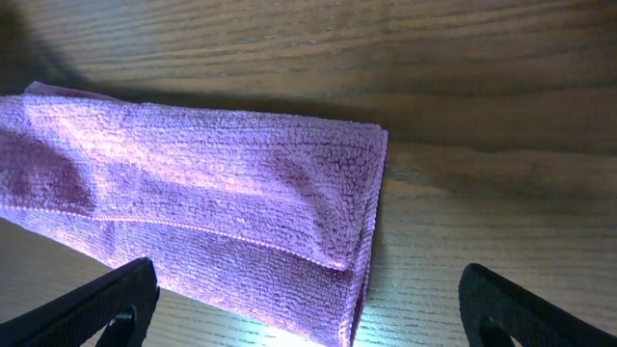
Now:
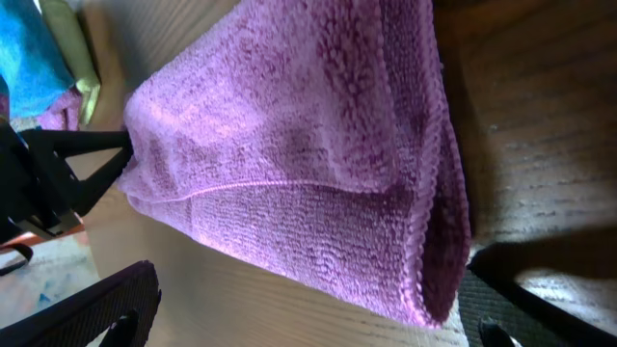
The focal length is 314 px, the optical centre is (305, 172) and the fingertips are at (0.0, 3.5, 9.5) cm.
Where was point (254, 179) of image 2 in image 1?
[222, 230]
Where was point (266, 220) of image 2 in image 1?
[232, 265]
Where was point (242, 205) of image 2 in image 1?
[201, 247]
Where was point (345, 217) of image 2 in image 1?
[307, 277]
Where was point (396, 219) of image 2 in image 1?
[343, 285]
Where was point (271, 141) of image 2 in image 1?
[254, 209]
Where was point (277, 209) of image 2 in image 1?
[245, 260]
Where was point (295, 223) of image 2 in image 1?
[264, 273]
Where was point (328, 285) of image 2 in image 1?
[283, 320]
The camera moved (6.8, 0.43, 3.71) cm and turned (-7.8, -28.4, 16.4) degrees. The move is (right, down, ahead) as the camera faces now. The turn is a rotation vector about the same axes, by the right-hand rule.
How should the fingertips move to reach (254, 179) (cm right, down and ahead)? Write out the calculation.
Match in image 1: (222, 230)
Lens distortion: small
Without the rotation = (222, 230) rotated by (7.8, 28.4, -16.4) degrees = (393, 185)
Parallax in x = 393 - 254 = 139 px
Pixels from centre = 393 - 305 = 88 px
Depth = (focal length * move right - pixels from centre * move ahead) / parallax = (314 * 6.8 - 88 * 3.71) / 139 = (2135.2 - 326.48) / 139 = 1808.72 / 139 = 13.0 cm
Right of the camera = (x - centre x) * depth / focal length = (254 - 305) * 13.0 / 314 = -2.1 cm
Down from the camera = (y - centre y) * depth / focal length = (179 - 172) * 13.0 / 314 = 0.3 cm
Offset = (right, down, depth) - fingertips = (-2.1, 0.3, 13.0) - (0.0, 3.5, 9.5) = (-2.1, -3.2, 3.5) cm
Between the fingers? no
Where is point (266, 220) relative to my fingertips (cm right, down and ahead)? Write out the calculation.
Match in image 1: (232, 265)
Lens distortion: small
Without the rotation = (232, 265) rotated by (7.8, 28.4, -16.4) degrees = (412, 216)
Parallax in x = 412 - 266 = 146 px
Pixels from centre = 412 - 305 = 107 px
Depth = (focal length * move right - pixels from centre * move ahead) / parallax = (314 * 6.8 - 107 * 3.71) / 146 = (2135.2 - 396.97) / 146 = 1738.23 / 146 = 11.9 cm
Right of the camera = (x - centre x) * depth / focal length = (266 - 305) * 11.9 / 314 = -1.5 cm
Down from the camera = (y - centre y) * depth / focal length = (220 - 172) * 11.9 / 314 = 1.8 cm
Offset = (right, down, depth) - fingertips = (-1.5, 1.8, 11.9) - (0.0, 3.5, 9.5) = (-1.5, -1.7, 2.4) cm
Between the fingers? no
